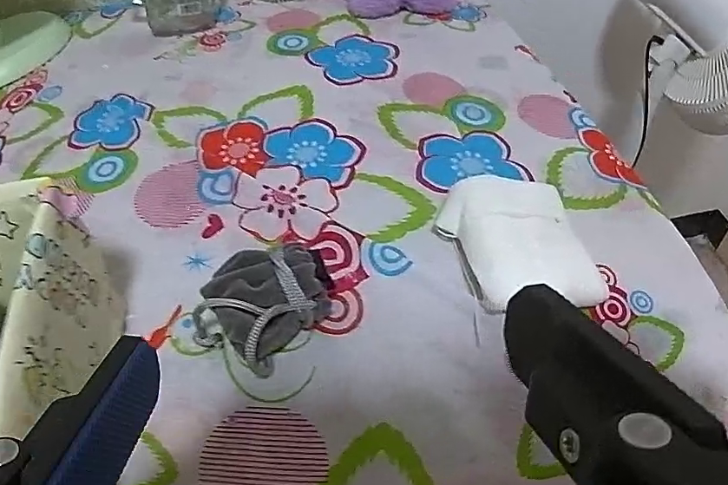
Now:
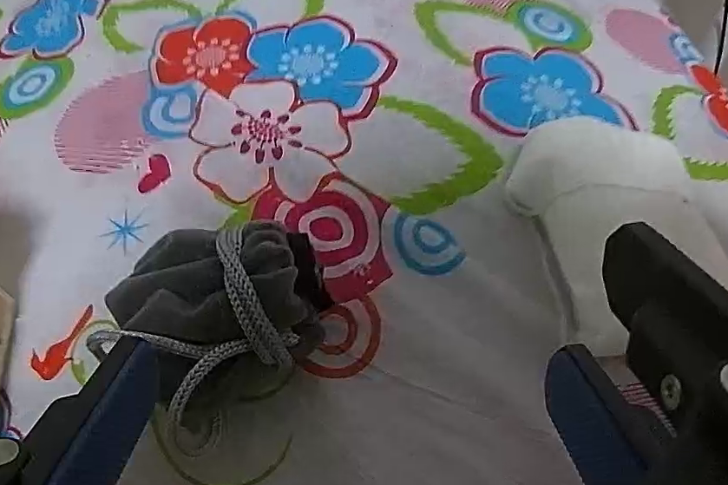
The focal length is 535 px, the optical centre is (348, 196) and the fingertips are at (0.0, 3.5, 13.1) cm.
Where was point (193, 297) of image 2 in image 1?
[256, 283]
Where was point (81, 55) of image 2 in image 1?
[141, 148]
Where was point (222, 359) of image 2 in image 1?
[279, 313]
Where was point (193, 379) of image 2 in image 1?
[259, 327]
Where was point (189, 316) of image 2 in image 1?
[256, 291]
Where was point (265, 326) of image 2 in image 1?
[301, 295]
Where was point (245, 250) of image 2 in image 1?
[286, 255]
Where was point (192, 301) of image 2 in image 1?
[256, 284]
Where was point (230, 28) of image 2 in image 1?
[249, 129]
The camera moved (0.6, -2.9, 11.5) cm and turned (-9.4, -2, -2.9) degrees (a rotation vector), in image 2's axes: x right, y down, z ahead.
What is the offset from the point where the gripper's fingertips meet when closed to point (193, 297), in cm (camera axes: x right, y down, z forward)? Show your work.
Same point in image 1: (256, 283)
Lens distortion: small
Without the rotation = (256, 283) rotated by (9.4, 2, 2.9) degrees = (274, 190)
Parallax in y = 190 - 297 = -107 px
Pixels from centre = 190 - 196 = -6 px
Depth = (focal length * move down - pixels from centre * move ahead) / parallax = (535 * (-2.9) - (-6) * 11.5) / (-107) = (-1551.5 - (-69)) / (-107) = -1482.5 / (-107) = 13.9 cm
Right of the camera ≈ -4.2 cm
Down from the camera ≈ 2.7 cm
From the fingertips = (right, down, depth) - fingertips = (-4.2, 2.7, 13.9) - (0.0, 3.5, 13.1) = (-4.2, -0.8, 0.8) cm
Between the fingers? maybe
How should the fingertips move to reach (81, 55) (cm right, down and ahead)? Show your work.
Same point in image 1: (141, 148)
Lens distortion: too large to triangulate
Depth by eye ≈ 25.1 cm
Right of the camera ≈ -14.2 cm
Down from the camera ≈ -7.5 cm
From the fingertips = (right, down, depth) - fingertips = (-14.2, -7.5, 25.1) - (0.0, 3.5, 13.1) = (-14.2, -11.0, 12.0) cm
Between the fingers? no
